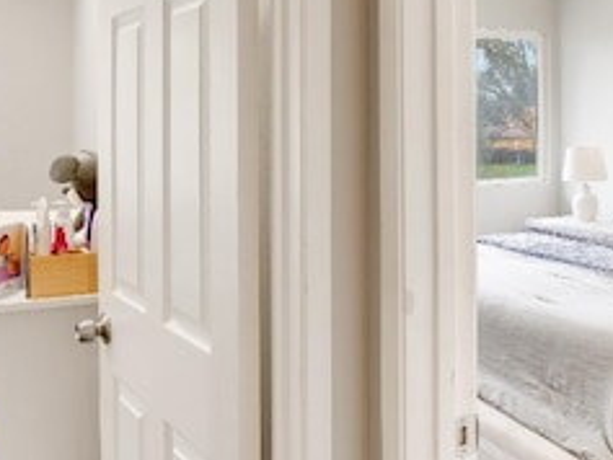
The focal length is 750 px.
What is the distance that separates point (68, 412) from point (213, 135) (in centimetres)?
112

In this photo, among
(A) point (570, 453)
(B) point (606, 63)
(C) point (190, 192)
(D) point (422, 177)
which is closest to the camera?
(D) point (422, 177)

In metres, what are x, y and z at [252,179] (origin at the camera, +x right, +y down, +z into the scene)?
(-0.08, -0.08, 1.15)

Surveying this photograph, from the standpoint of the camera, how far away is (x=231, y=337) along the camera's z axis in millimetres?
1204

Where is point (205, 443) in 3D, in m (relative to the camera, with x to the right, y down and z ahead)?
(-0.16, 0.34, 1.31)

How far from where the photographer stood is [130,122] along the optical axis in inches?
62.0

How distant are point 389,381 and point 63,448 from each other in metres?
1.20

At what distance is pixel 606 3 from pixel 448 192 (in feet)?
15.0

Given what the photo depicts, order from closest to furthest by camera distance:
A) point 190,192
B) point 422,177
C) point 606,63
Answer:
point 422,177
point 190,192
point 606,63

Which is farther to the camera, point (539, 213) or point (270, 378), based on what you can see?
point (539, 213)

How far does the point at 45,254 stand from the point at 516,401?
1450 mm

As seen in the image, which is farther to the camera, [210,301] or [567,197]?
[567,197]

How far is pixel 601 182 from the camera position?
5.06m

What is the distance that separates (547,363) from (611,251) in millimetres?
1512

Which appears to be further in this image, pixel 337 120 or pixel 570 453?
pixel 570 453

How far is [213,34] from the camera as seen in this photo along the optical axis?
120cm

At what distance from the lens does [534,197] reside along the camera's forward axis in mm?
5543

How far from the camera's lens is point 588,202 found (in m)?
4.87

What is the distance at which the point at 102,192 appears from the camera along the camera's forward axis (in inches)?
70.1

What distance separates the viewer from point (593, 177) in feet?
15.6

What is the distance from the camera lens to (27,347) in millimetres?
1988

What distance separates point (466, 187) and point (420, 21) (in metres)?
0.26

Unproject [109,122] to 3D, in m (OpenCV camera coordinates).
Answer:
(-0.43, -0.25, 1.70)
